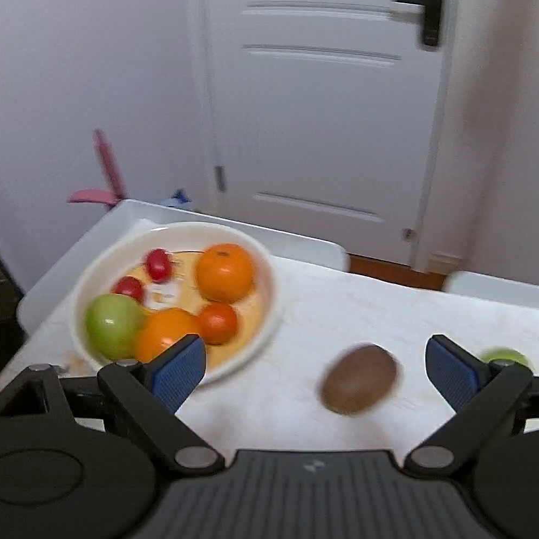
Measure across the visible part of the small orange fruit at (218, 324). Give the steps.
True span ≈ 3.5 cm
Edges: (214, 302), (222, 344)
Apparent span = sqrt((222 - 214)^2 + (344 - 302)^2) = 43 px
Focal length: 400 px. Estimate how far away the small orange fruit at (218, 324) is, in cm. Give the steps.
Distance from the camera = focal length * true span / apparent span = 400 * 3.5 / 43 = 32.6 cm
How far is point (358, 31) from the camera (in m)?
1.02
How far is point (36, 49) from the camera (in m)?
0.64
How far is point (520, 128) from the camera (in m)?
0.84
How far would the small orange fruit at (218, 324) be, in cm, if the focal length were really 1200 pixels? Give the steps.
Distance from the camera = focal length * true span / apparent span = 1200 * 3.5 / 43 = 97.7 cm
